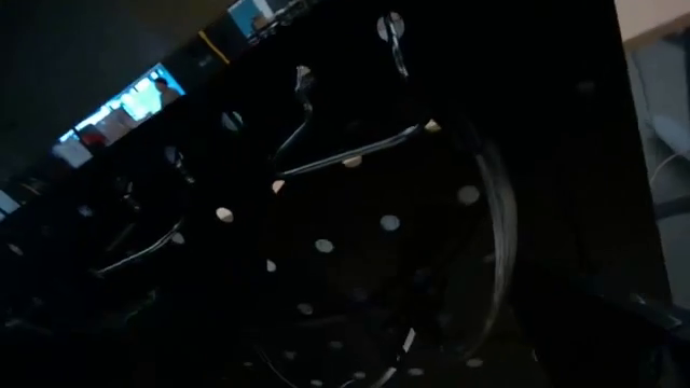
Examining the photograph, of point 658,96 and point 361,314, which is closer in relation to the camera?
point 361,314

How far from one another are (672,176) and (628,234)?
1646 millimetres

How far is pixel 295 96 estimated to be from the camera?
0.118m

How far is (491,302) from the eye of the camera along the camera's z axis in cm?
15.4

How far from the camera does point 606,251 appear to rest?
13.1 centimetres

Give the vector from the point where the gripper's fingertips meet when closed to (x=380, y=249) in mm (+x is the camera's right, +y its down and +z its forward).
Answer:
(3, 4, 39)

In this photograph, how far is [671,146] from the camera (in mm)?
1390

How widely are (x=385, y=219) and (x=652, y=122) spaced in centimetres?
191.4

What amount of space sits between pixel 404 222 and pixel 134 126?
0.369 ft

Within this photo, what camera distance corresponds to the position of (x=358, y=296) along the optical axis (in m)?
0.165

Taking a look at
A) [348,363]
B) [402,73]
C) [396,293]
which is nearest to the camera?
[402,73]

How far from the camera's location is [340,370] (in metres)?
0.200

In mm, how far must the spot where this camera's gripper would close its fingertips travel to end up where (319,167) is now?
42

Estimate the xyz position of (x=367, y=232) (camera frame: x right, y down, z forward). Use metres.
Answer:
(0.008, 0.015, 0.144)

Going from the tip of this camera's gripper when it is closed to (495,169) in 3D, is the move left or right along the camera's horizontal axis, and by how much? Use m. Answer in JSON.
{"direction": "right", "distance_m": 0.040}

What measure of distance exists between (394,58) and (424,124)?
0.023 metres

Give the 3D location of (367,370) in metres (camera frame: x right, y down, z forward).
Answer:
(0.010, 0.098, 0.196)

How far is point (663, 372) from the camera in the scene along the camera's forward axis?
0.060 m

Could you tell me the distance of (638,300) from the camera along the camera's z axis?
2.68 inches

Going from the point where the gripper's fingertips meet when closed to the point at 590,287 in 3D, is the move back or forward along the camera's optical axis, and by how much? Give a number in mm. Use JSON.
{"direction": "back", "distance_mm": 33}

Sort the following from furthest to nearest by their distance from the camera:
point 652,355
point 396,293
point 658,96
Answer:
point 658,96
point 396,293
point 652,355

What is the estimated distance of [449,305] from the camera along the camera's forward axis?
0.522 ft

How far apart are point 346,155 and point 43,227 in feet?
0.531

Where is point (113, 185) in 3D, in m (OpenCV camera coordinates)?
(-0.103, -0.004, 0.152)

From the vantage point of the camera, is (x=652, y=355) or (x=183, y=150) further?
(x=183, y=150)

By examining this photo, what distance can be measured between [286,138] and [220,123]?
0.025 meters

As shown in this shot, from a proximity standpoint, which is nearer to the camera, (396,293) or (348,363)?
(396,293)
